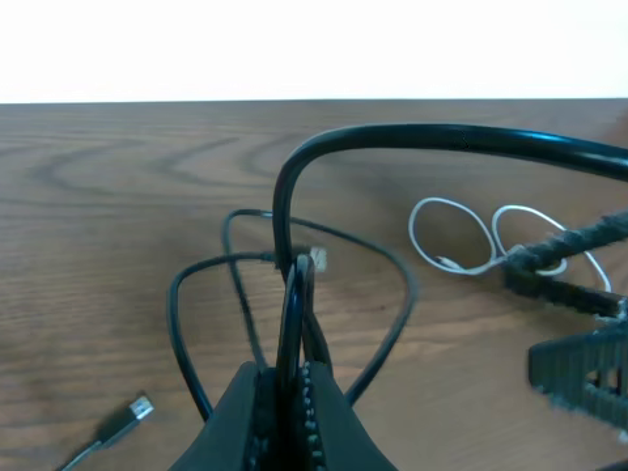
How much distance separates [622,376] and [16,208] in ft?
1.424

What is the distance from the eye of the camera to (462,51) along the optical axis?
587 millimetres

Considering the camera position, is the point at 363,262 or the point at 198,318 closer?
the point at 198,318

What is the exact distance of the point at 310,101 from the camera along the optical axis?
570 mm

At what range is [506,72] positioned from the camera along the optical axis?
65.5cm

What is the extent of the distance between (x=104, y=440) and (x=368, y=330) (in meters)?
0.237

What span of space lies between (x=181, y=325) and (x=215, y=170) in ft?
0.587

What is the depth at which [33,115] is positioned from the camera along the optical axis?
425mm

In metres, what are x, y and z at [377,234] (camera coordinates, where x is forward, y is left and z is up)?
(0.473, -0.068, 0.001)

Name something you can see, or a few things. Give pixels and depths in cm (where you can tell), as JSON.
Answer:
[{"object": "USB plug", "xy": [139, 408], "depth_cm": 30.7}, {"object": "white cable", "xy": [476, 245]}]

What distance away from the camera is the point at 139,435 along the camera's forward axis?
0.981 ft

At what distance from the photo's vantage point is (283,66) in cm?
50.7

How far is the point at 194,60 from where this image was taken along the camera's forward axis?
460 mm

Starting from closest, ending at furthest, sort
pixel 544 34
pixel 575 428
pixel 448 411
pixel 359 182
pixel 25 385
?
pixel 25 385
pixel 448 411
pixel 575 428
pixel 359 182
pixel 544 34

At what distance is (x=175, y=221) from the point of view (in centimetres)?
40.6

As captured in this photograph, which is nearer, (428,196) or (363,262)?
(363,262)

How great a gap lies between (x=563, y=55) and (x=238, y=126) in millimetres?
511

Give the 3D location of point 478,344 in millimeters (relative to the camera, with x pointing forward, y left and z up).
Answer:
(432, -162, -108)
